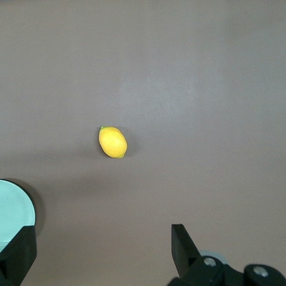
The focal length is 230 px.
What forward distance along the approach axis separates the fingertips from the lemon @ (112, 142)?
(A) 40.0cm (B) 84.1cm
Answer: A
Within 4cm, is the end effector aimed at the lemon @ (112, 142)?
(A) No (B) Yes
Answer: B
